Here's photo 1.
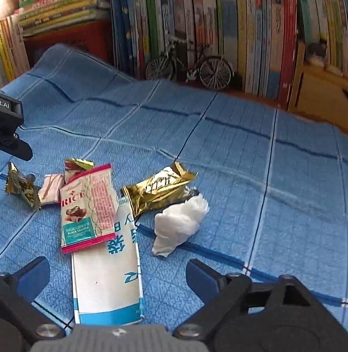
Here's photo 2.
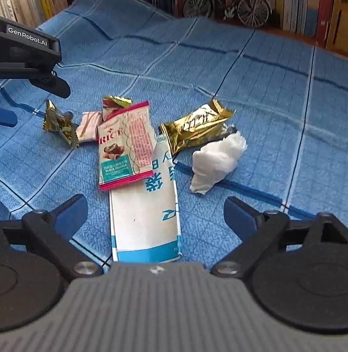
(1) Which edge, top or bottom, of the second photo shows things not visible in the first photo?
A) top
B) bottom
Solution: B
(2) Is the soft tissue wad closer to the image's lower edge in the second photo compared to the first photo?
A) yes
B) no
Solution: B
